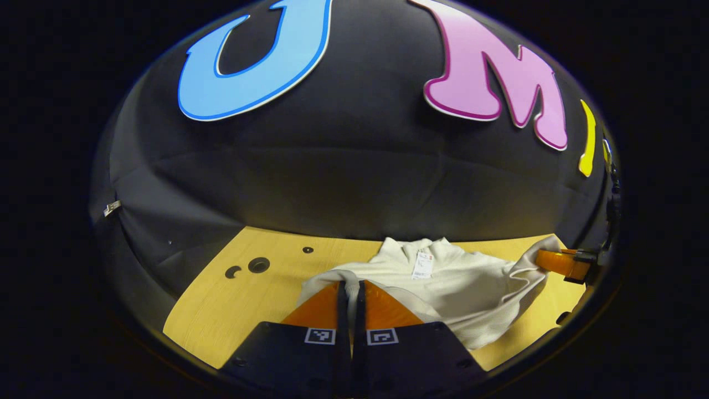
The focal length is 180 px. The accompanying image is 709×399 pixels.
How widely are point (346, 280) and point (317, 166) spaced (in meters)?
0.192

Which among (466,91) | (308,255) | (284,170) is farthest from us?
(308,255)

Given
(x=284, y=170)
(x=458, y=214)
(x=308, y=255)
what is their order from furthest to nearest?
(x=308, y=255) → (x=458, y=214) → (x=284, y=170)

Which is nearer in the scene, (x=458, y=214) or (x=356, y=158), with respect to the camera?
(x=356, y=158)

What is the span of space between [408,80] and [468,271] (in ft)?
1.286

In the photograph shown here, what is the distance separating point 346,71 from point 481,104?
6.88 inches

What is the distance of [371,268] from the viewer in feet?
1.077

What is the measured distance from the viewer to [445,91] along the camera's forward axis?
0.489 ft

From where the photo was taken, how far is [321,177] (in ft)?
0.904

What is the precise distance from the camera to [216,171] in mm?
279

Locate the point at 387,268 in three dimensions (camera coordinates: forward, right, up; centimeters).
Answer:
(32.8, 6.6, -14.6)

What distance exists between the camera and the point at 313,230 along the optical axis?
0.408 meters

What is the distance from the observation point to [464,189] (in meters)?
0.262

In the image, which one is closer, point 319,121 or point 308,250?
point 319,121

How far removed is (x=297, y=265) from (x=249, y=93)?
371mm

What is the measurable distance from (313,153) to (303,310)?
8.68 inches

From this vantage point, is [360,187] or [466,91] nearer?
[466,91]

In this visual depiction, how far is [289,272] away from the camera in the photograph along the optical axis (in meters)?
0.327

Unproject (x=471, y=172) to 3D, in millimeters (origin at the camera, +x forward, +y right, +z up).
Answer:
(232, 185, 56)

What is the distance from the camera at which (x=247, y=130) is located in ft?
0.694

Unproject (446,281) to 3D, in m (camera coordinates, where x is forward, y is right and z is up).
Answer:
(0.281, 0.178, -0.171)

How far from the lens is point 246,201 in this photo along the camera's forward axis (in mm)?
348

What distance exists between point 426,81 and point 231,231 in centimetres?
59.8
